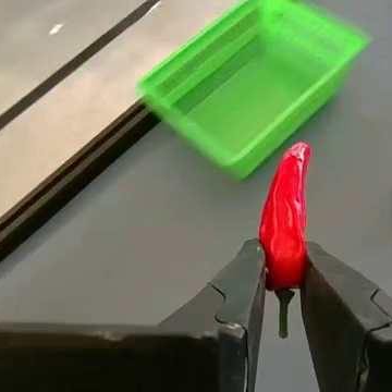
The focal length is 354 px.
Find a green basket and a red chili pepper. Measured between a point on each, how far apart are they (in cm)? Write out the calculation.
Green basket: at (250, 80), depth: about 33.6 cm
Red chili pepper: at (283, 218), depth: about 10.3 cm
Gap in the image plane: about 11.8 cm
Depth gap = 33.6 - 10.3 = 23.3 cm
Straight-line distance = sqrt(gap in the image plane^2 + depth gap^2) = sqrt(11.8^2 + 23.3^2) = 26.1 cm
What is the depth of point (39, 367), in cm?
3.6
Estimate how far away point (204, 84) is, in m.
0.320
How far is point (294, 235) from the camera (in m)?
0.100
